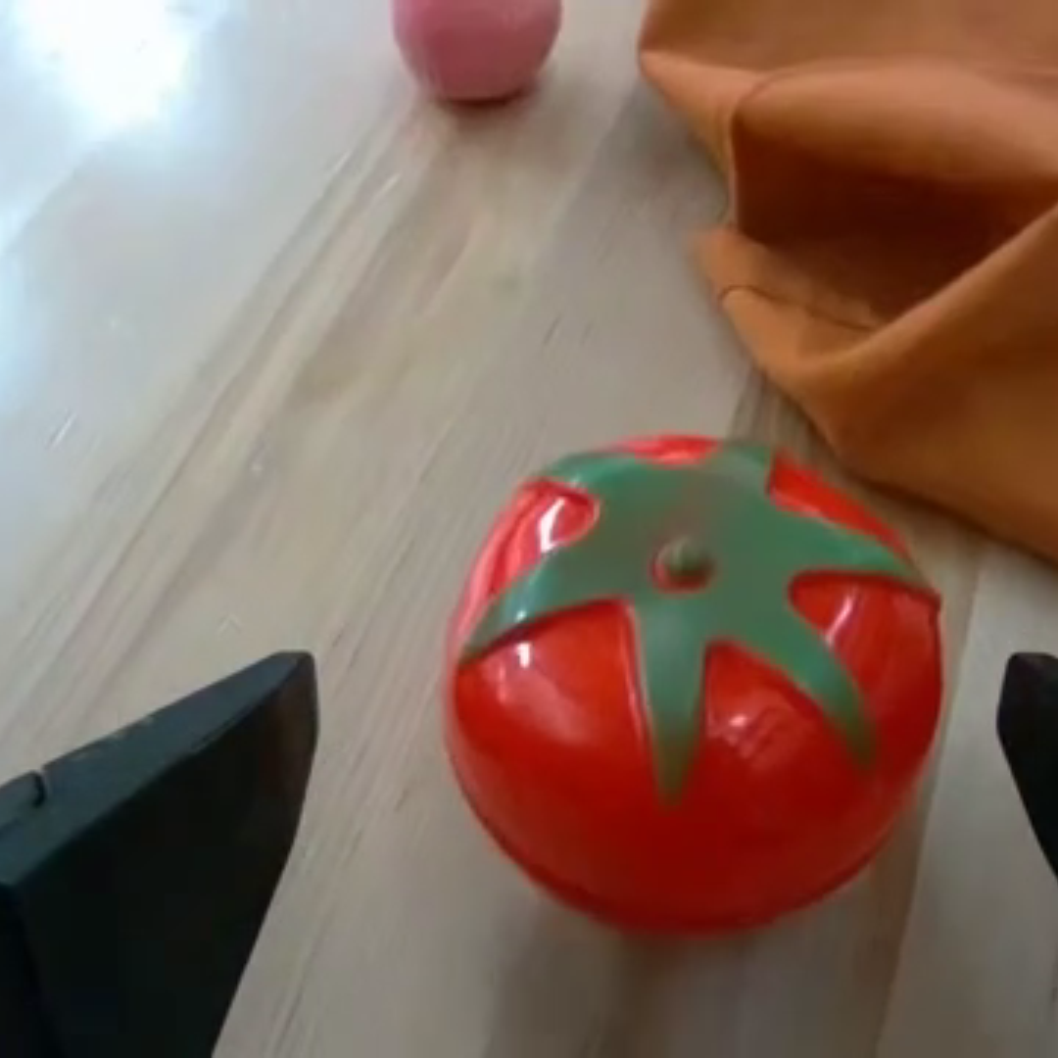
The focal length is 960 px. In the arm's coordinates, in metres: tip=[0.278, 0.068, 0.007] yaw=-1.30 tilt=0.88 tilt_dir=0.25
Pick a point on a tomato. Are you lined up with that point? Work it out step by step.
Tomato: at (695, 683)
Where the gripper would land if lowered vertically: (681, 703)
Offset right in the picture ≈ -0.002 m
Offset up in the picture ≈ -0.007 m (as if seen from straight overhead; perspective puts the point's pixel above the landing spot)
Picture right, in the arm's axes = (cos(yaw), sin(yaw)) = (cos(-1.30), sin(-1.30)) = (0.267, -0.964)
Picture up, in the arm's axes = (-sin(yaw), cos(yaw)) = (0.964, 0.267)
Move = offset right × picture right + offset up × picture up = -0.002 × (0.267, -0.964) + (-0.007) × (0.964, 0.267) = (-0.007, 0.000) m
Goal = tip + move = (0.278, 0.068) + (-0.007, 0.000) = (0.271, 0.068) m
Distance to move = √((-0.007)² + 0.000²) = 0.007 m
Lined up (within 0.02 m)? 0.007 < 0.02, so yes
